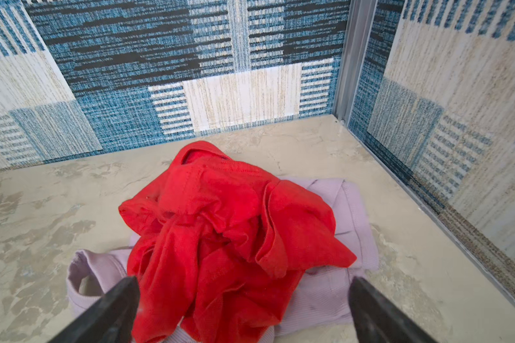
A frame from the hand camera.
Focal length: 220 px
Figure out the distance from the fingertips to the bright red cloth at <235, 231>. Reply in plain English.
The bright red cloth at <235, 231> lies roughly 4 inches from the fingertips.
Figure out the distance from the fingertips to the ribbed dusty rose-pink cloth at <318, 302>. Reply in plain English.
The ribbed dusty rose-pink cloth at <318, 302> lies roughly 6 inches from the fingertips.
